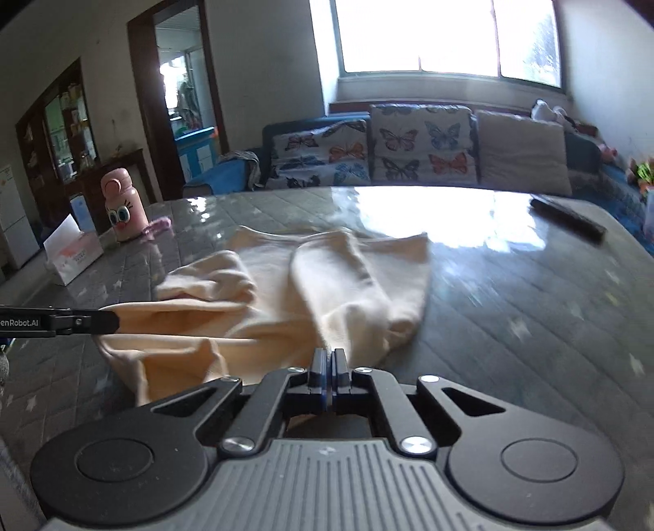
How far into the scene is the point at (465, 376), counting from the camera? Reply in plain English.
From the lens, the point at (465, 376) is about 0.215 m away.
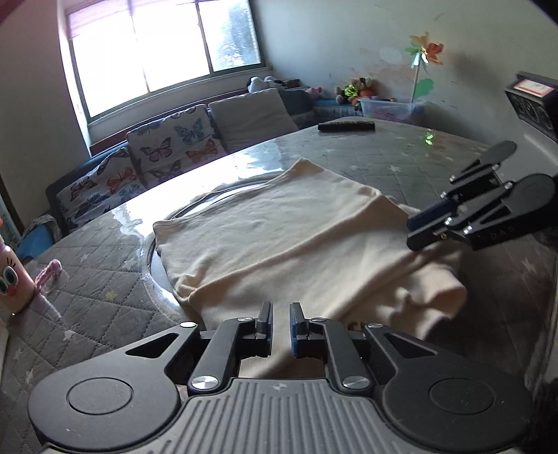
How far into the scene is the point at (101, 316), counting from the camera? Reply in plain English.
From the lens, the point at (101, 316) is about 0.237 m away.
